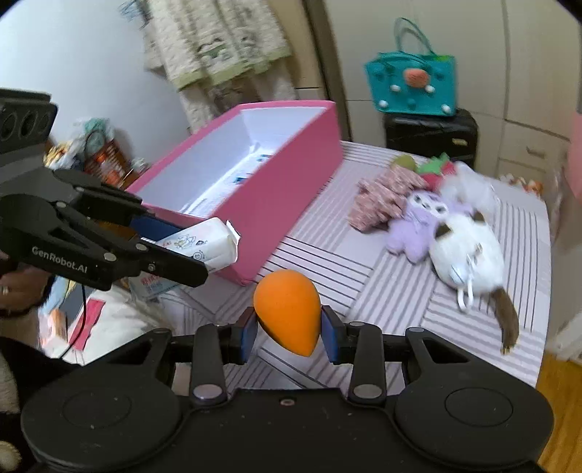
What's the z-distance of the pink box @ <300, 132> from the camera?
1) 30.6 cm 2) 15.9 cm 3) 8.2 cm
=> 1
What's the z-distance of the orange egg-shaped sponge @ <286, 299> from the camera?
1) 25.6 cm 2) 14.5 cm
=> 2
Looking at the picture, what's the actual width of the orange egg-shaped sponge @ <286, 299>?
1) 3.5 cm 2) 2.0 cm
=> 1
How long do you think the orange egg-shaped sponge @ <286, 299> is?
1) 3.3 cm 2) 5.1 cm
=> 2
